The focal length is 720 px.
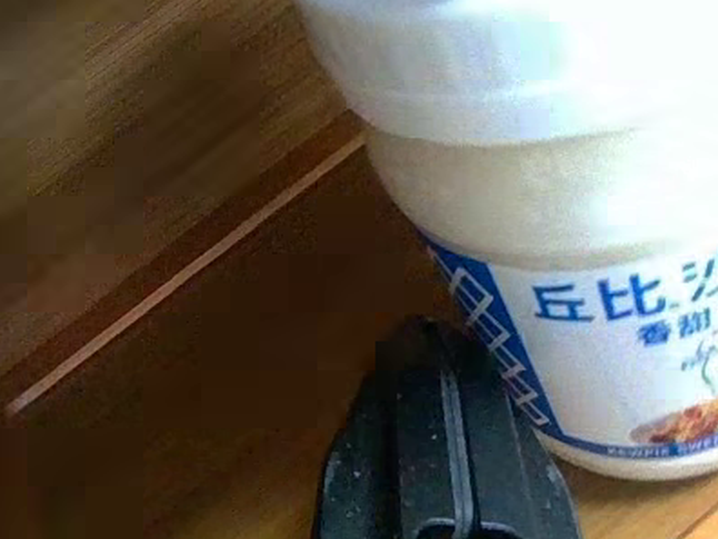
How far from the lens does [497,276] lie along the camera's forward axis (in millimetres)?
74

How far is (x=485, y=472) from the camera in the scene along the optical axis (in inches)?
3.01

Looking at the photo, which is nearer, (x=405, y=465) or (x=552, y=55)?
(x=552, y=55)

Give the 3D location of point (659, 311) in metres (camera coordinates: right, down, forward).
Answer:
(0.033, 0.005, 0.077)

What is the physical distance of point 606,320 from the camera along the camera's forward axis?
7.6 centimetres

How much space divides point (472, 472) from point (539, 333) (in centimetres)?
1.7

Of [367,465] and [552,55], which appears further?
[367,465]

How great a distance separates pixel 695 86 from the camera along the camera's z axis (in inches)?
2.23

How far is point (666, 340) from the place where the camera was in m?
0.079

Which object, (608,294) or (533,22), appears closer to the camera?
(533,22)

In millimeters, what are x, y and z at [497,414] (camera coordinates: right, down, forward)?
(17, 17, 85)

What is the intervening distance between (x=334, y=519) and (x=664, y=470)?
0.169ft

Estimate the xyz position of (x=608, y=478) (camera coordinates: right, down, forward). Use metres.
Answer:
(0.037, 0.031, 0.105)

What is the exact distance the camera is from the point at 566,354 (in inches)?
3.09

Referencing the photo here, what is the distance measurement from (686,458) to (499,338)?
35mm

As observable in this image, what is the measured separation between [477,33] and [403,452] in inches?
1.77

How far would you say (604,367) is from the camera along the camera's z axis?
3.14 inches

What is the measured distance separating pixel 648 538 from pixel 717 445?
24mm

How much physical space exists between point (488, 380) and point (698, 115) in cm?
4.3

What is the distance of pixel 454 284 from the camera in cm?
8.0

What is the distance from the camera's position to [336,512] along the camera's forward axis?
7.1cm
